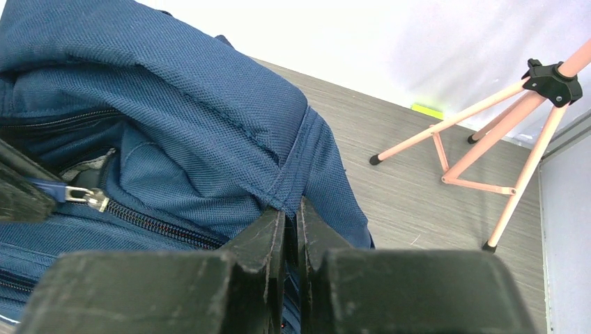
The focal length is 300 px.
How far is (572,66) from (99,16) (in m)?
0.46

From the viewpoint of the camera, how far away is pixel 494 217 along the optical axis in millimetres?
597

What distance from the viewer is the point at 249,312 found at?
45 millimetres

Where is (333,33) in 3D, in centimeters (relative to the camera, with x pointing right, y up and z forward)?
(8.0, 29.8, 66.2)

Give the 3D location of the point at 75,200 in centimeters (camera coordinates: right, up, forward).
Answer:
(-10.2, -1.5, 13.7)

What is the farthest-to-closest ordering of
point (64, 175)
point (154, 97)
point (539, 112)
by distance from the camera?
point (539, 112), point (64, 175), point (154, 97)

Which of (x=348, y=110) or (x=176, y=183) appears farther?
(x=348, y=110)

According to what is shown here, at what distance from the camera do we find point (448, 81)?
25.91 inches

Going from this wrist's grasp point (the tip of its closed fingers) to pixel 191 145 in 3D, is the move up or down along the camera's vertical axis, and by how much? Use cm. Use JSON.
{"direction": "up", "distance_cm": 2.6}

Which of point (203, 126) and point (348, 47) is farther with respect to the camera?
point (348, 47)

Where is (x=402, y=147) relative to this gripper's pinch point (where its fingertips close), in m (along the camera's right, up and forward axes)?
(0.200, 0.055, 0.412)

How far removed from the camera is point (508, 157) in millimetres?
673

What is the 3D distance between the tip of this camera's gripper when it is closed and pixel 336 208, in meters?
0.02

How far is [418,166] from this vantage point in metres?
0.64

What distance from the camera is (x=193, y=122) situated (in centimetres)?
11.9

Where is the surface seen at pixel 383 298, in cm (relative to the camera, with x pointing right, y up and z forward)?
(0.9, -1.4, 3.1)

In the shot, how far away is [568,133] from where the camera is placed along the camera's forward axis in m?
0.64

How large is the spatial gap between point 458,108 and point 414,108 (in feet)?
0.33

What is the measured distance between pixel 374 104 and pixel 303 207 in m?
0.65

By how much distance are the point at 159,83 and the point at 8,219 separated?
90 mm

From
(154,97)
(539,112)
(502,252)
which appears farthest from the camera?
(539,112)

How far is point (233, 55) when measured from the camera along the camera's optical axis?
0.13m

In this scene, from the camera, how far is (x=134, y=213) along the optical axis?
0.450ft

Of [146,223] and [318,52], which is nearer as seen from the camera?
[146,223]

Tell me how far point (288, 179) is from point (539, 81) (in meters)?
0.40

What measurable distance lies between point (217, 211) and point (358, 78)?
66.7cm

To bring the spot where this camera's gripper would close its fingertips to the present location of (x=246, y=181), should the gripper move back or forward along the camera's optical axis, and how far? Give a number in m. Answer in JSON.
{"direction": "back", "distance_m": 0.031}
